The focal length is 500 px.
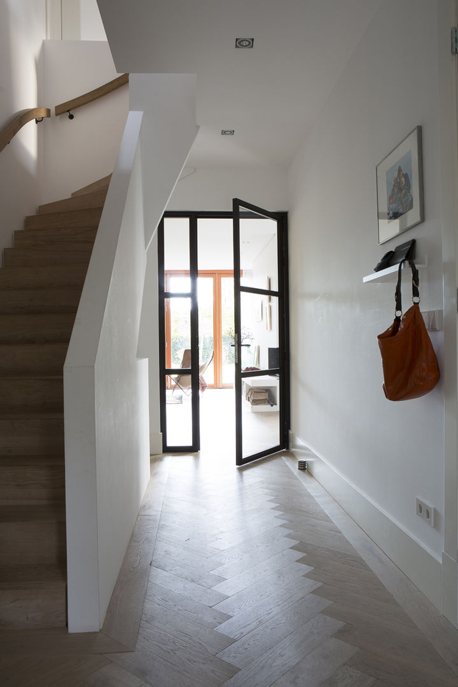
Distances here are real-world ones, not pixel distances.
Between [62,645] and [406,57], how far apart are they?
9.14ft

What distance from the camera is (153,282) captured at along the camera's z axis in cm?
491

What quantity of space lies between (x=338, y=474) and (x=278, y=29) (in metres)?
2.69

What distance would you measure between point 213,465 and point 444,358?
2.88 meters

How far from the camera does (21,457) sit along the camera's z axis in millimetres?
2342

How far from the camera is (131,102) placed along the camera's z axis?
11.8 ft

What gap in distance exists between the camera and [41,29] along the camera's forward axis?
4641 millimetres

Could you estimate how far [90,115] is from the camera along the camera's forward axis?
15.6 feet

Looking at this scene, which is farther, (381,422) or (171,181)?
(171,181)

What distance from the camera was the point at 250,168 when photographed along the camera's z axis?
199 inches

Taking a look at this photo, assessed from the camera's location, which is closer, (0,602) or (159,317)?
(0,602)

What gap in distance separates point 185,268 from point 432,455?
3483 millimetres

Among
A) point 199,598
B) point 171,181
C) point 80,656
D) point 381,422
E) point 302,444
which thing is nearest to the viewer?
point 80,656

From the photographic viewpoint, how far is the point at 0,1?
3611 mm

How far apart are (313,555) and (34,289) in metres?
2.22

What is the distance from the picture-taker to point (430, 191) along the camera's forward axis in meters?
2.05

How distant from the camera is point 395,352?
2020mm

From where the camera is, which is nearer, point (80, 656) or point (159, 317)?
point (80, 656)

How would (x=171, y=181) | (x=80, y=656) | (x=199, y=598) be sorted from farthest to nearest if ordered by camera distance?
(x=171, y=181) > (x=199, y=598) > (x=80, y=656)

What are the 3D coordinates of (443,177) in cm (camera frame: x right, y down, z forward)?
(82, -64, 192)

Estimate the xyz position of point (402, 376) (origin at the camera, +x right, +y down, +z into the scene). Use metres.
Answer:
(0.70, 0.13, 2.01)

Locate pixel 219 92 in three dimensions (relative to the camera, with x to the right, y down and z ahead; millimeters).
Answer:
(-68, -1724, 3441)

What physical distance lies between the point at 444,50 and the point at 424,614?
219 centimetres
